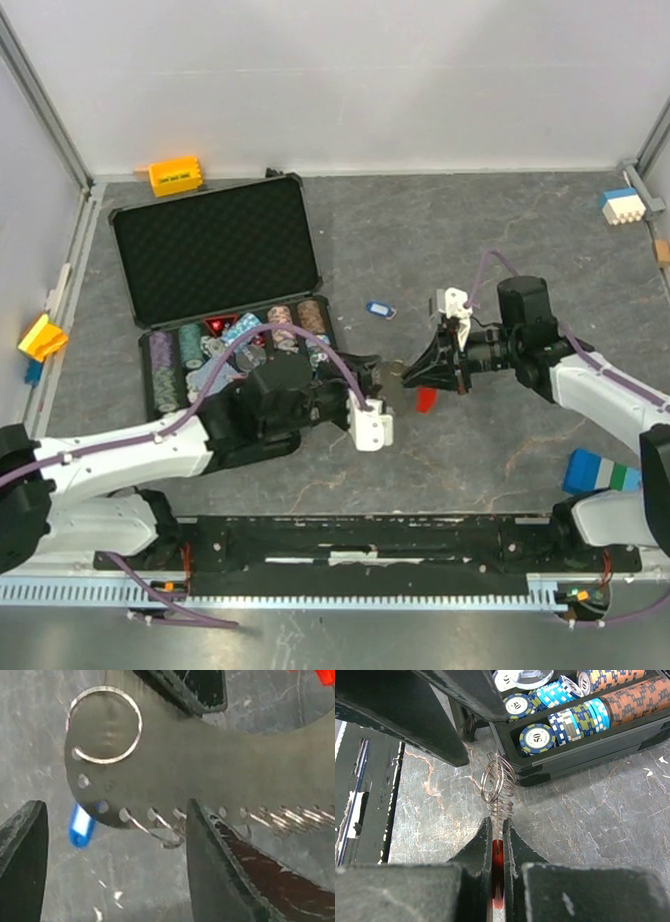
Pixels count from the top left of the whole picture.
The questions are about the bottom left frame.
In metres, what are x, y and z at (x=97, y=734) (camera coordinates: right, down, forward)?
(-0.021, -0.018, 0.155)

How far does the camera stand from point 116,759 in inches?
6.18

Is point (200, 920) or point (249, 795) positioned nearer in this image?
point (200, 920)

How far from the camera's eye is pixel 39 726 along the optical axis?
0.452m

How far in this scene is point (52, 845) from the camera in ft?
1.396

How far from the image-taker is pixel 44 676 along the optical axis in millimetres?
453

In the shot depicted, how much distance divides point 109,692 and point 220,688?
0.039m

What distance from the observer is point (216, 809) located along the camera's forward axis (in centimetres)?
18.2

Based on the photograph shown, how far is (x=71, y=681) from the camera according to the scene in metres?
0.427

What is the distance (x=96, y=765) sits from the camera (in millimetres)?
155

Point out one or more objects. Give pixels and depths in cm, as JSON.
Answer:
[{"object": "plate", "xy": [233, 762], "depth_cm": 18.7}]

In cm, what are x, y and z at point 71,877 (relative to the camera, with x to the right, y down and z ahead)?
(-7.3, 6.1, 40.5)

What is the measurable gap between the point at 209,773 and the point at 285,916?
0.107 m

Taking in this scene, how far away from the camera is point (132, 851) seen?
36.6cm

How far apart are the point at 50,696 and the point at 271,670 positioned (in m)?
0.214

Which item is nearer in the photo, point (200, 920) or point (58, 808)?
point (200, 920)
